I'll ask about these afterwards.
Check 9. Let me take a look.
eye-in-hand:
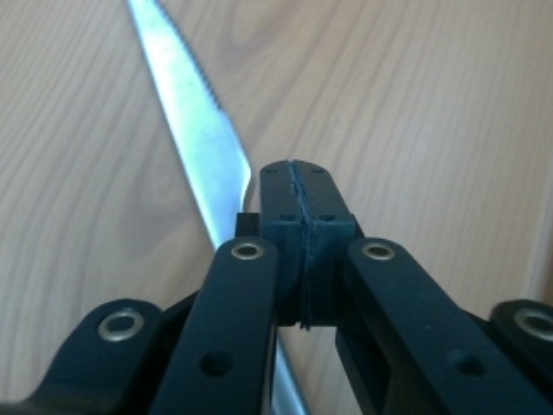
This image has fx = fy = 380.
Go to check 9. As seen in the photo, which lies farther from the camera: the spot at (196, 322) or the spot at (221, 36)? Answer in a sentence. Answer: The spot at (221, 36), it's more distant.
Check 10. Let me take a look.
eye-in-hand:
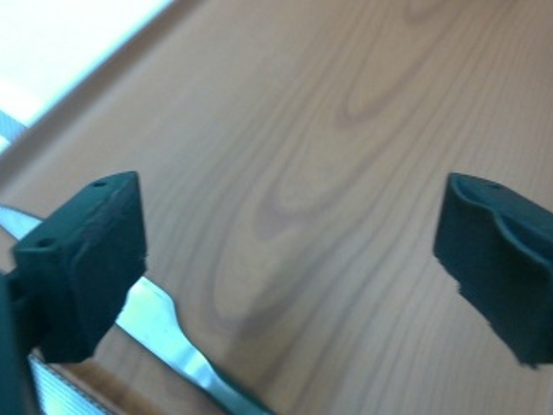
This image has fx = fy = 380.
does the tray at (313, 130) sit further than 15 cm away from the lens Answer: Yes
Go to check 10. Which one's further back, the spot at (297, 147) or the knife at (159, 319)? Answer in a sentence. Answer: That would be the spot at (297, 147).
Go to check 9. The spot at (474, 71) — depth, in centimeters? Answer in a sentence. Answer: I'd estimate 15.6 cm.
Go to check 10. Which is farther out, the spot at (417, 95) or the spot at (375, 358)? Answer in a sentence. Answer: The spot at (417, 95) is further.
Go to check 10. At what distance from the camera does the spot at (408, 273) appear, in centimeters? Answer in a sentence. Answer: It's about 17.6 cm away.
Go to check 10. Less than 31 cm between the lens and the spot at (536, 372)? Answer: Yes
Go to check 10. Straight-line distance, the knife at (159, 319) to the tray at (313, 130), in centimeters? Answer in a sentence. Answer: My estimate is 12.2 cm.
